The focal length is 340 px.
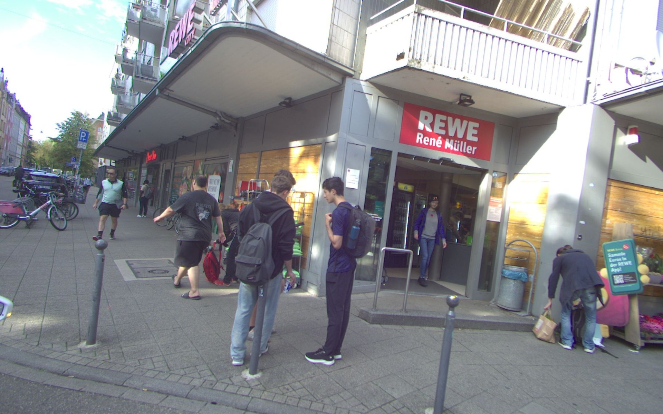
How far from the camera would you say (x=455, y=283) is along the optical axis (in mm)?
7488

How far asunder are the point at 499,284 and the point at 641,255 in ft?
6.67

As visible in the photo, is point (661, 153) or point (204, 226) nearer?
point (204, 226)

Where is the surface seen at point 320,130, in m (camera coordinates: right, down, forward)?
(-0.22, -1.44, 5.95)

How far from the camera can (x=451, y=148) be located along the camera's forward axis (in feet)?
19.6

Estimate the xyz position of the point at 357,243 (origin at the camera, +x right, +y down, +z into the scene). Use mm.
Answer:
(234, 244, 3203)

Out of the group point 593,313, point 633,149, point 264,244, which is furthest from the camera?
point 633,149

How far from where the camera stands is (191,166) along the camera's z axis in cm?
1220

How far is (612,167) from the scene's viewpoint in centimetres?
541

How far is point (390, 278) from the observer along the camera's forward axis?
22.7 feet

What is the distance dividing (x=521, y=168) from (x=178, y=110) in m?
8.41

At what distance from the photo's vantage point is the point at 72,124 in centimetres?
6154

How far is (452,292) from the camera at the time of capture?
6.66m

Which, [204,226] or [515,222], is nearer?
[204,226]

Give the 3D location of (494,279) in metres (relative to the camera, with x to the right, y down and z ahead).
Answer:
(2.98, 1.12, 6.27)

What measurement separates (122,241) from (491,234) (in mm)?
8889

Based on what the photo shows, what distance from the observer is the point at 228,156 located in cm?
941

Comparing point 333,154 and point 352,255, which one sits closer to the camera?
point 352,255

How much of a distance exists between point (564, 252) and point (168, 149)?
15.7 metres

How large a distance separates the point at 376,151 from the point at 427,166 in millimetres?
2066

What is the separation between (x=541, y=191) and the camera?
5.85m

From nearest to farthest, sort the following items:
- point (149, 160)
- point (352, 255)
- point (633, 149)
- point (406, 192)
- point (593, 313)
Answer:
point (352, 255), point (593, 313), point (633, 149), point (406, 192), point (149, 160)

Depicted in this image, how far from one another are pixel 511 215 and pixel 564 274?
1627mm
